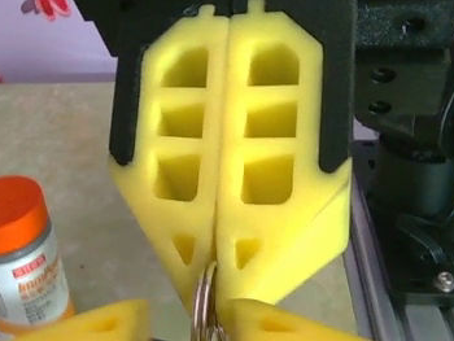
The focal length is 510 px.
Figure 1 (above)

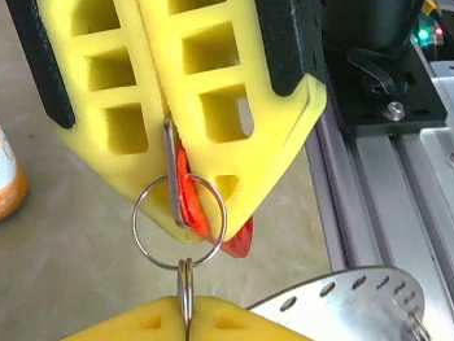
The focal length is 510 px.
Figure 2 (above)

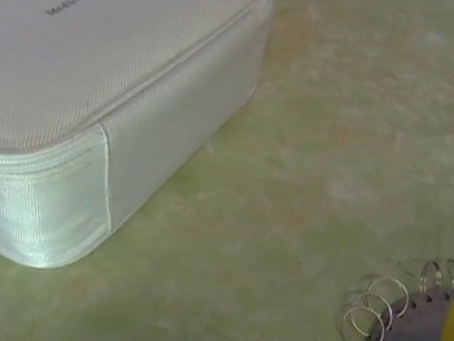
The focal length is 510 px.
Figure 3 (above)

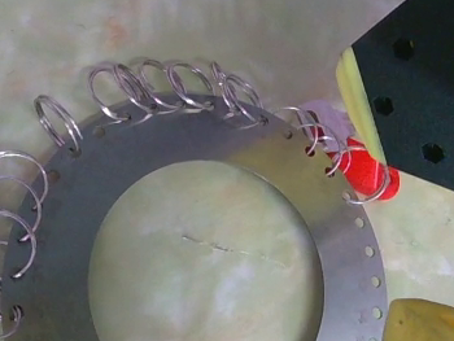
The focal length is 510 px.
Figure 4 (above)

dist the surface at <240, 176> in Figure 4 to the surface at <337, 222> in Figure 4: 4 cm
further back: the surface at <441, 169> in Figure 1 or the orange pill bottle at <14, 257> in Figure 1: The surface at <441, 169> in Figure 1
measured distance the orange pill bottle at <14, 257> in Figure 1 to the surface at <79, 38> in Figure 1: 50 cm
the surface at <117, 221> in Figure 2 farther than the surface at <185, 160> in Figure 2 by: 22 cm
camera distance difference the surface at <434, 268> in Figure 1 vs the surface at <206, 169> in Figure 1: 27 cm
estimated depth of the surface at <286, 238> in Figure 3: 32 cm
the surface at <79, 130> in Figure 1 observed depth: 57 cm
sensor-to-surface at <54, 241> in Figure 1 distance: 30 cm
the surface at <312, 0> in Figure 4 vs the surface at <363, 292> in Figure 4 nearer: The surface at <363, 292> in Figure 4
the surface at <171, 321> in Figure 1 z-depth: 35 cm
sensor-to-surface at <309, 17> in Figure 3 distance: 51 cm
